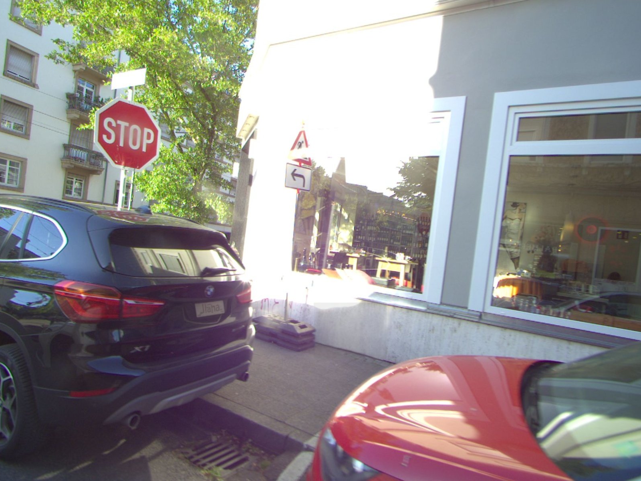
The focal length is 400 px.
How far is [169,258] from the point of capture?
8.79 ft

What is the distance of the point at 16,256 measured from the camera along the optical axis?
103 inches

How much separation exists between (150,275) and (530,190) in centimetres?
892

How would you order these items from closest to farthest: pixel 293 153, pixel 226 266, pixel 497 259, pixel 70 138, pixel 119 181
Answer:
pixel 226 266
pixel 497 259
pixel 293 153
pixel 70 138
pixel 119 181

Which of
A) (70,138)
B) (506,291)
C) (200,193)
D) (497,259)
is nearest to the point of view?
(497,259)

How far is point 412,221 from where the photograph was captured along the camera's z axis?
14764mm

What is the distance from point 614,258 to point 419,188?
14.9 ft

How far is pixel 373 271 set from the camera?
1214 cm

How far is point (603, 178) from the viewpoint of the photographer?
7.49 m

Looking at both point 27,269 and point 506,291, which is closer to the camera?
point 27,269

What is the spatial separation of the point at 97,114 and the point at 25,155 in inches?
976

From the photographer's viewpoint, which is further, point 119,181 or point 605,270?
point 119,181

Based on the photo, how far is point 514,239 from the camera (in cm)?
911

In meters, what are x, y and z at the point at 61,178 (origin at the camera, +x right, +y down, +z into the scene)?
(-17.52, -4.05, 26.15)

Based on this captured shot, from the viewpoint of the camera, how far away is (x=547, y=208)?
9.01 meters

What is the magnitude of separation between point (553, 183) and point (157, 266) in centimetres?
831

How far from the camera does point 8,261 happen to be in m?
2.79

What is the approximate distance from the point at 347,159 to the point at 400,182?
4.66 metres

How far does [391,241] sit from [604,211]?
7284mm

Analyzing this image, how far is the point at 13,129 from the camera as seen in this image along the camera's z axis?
2347 cm

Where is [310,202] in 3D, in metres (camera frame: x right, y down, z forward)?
(-0.15, -0.55, 5.88)

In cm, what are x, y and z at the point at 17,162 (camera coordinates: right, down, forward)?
(-1862, -463, 2359)

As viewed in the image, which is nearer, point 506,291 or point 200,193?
point 506,291
